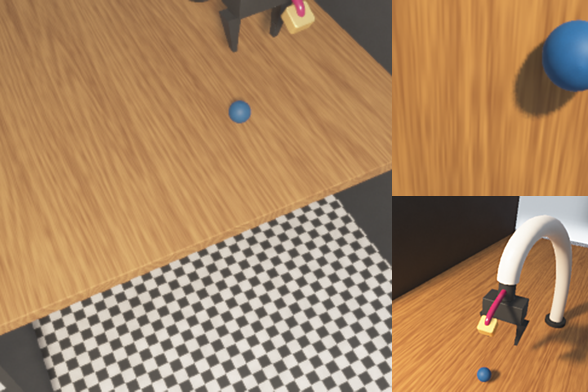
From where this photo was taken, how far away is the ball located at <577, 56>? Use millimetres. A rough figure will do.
231 millimeters.
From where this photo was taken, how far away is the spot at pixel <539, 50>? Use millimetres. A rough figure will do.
277 millimeters.
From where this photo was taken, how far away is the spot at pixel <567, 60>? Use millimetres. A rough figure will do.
233 millimeters.
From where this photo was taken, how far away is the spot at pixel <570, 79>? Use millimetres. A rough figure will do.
238 millimeters.
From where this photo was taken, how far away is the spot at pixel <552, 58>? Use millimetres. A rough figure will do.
240 millimeters.
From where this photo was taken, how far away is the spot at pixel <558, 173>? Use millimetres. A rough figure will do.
316 millimeters.
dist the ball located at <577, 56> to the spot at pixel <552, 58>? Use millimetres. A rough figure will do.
16 millimeters.
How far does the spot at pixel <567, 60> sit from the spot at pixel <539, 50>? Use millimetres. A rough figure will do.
47 millimeters.
